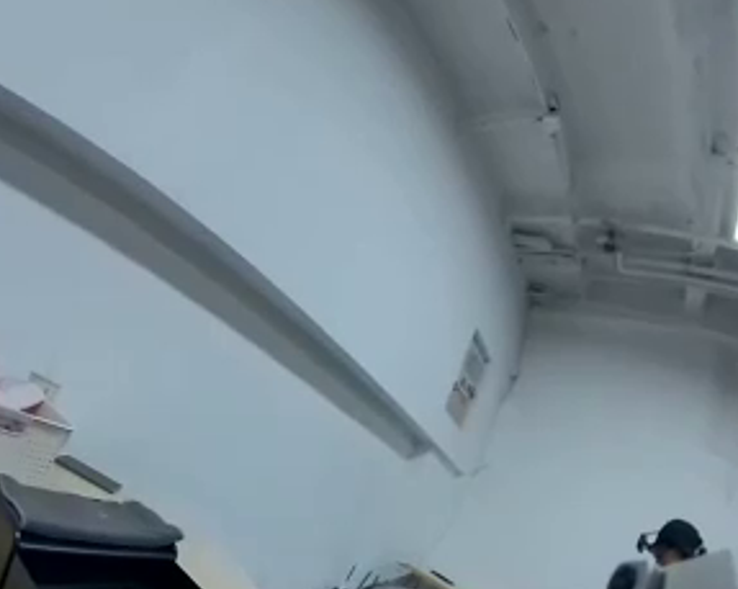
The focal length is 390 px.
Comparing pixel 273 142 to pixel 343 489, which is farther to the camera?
pixel 343 489

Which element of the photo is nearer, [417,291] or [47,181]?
[47,181]

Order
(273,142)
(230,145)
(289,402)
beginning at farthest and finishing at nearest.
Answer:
(289,402) → (273,142) → (230,145)

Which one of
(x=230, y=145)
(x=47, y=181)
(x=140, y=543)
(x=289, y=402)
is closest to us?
(x=140, y=543)

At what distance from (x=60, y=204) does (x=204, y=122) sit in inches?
17.92

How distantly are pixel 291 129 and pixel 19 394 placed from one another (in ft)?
3.76

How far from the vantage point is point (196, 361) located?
1.14 metres

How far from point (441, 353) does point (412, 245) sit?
61.6cm

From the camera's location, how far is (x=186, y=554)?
1.745 feet

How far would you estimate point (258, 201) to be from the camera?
1199 millimetres

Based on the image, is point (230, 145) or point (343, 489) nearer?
point (230, 145)

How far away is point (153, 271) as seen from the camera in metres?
1.03

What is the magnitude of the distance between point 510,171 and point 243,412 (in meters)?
2.22

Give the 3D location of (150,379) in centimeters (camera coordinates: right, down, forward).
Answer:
(-63.0, 22.5, 100.9)

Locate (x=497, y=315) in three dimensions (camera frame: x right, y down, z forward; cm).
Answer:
(85.8, 11.1, 282.2)

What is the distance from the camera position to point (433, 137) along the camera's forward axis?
6.742 ft

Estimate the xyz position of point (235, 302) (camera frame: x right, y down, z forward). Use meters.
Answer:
(-0.429, 0.011, 1.266)

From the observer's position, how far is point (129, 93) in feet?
2.88

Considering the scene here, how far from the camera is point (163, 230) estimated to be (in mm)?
1052

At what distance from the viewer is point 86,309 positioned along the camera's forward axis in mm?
864

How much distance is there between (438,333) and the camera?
2.14 metres

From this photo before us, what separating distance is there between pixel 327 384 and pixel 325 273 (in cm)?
50.2

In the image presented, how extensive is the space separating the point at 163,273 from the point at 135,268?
0.299 feet
